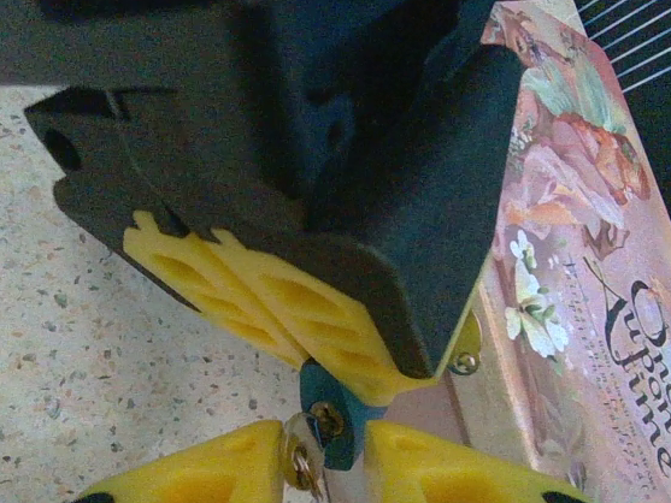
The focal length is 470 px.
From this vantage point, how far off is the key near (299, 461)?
8.2 cm.

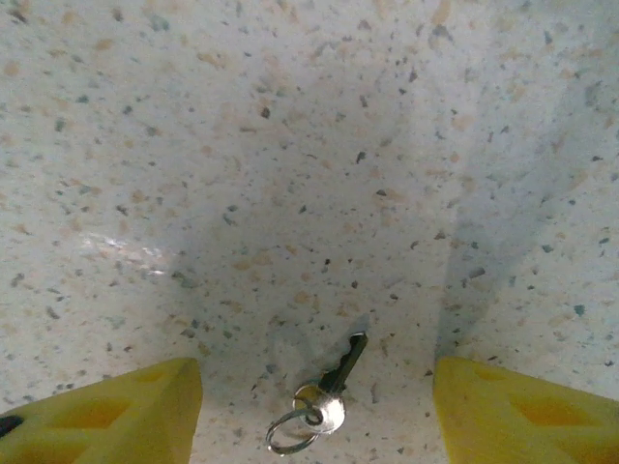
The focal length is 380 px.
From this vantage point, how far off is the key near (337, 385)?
9.6 cm.

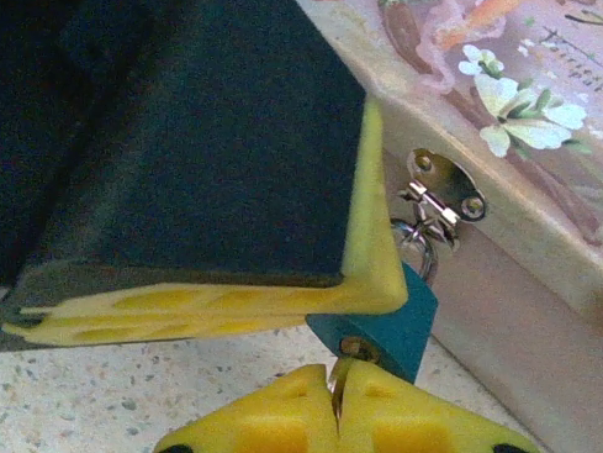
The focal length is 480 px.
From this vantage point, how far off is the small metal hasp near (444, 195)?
11.7 cm.

